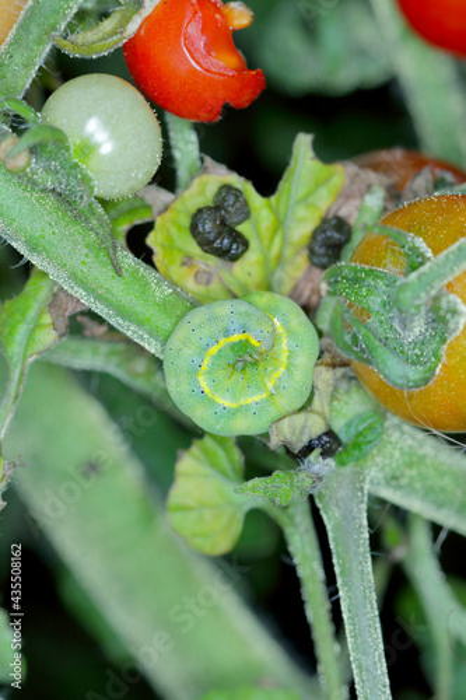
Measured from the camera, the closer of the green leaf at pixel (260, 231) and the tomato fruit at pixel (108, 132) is the tomato fruit.
